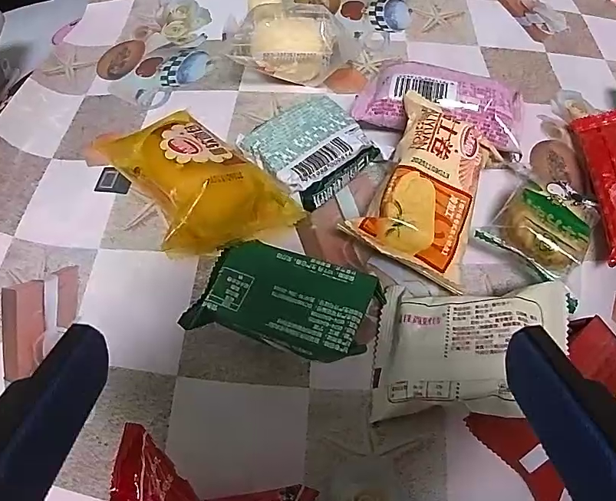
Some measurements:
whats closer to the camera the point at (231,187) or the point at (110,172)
the point at (231,187)
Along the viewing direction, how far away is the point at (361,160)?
253 millimeters
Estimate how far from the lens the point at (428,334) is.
197 millimeters
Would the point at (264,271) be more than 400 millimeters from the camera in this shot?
no
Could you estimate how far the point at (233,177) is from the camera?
216 millimeters
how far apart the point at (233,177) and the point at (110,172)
109 millimeters
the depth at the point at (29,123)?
290 millimeters
